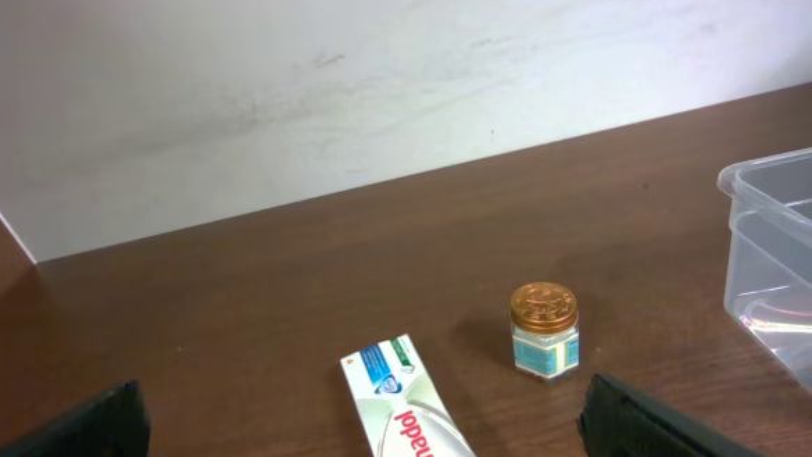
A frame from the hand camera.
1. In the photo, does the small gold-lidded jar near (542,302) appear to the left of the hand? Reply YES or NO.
NO
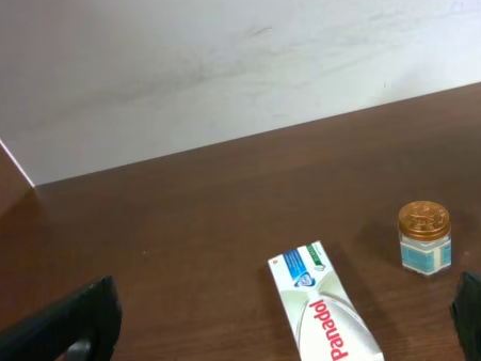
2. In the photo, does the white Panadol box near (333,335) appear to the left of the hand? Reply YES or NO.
NO
